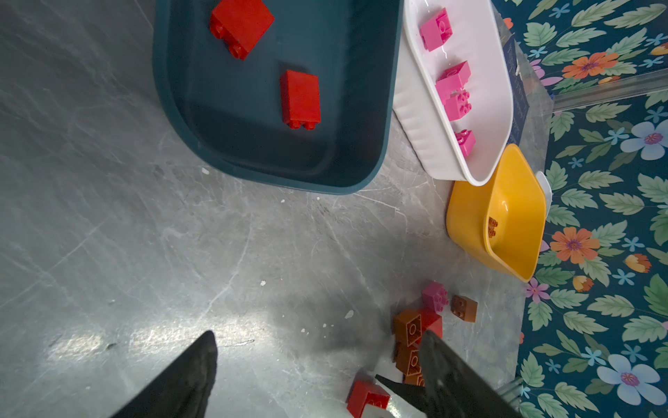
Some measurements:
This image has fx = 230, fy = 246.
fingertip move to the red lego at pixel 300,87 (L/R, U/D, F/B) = 21 millimetres left, 85 millimetres up, 164 millimetres forward
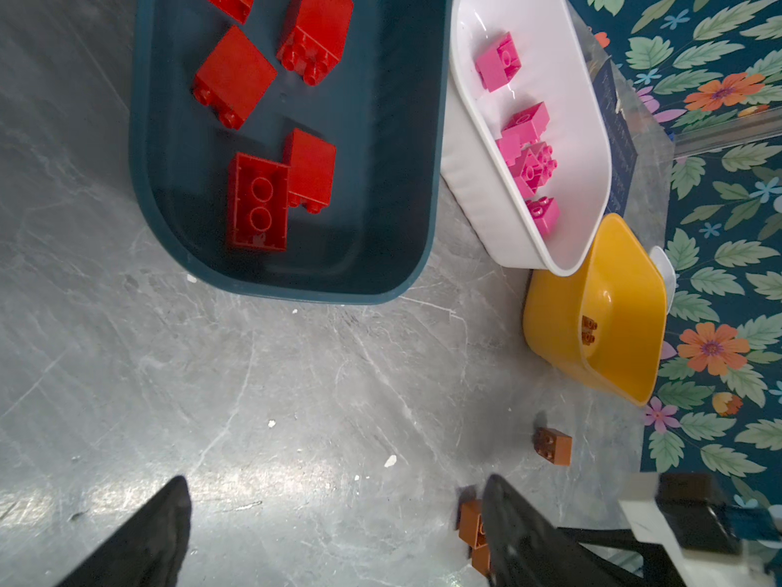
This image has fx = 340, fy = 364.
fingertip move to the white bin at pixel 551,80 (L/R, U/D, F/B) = 203 millimetres right, 121 millimetres up, 324 millimetres forward
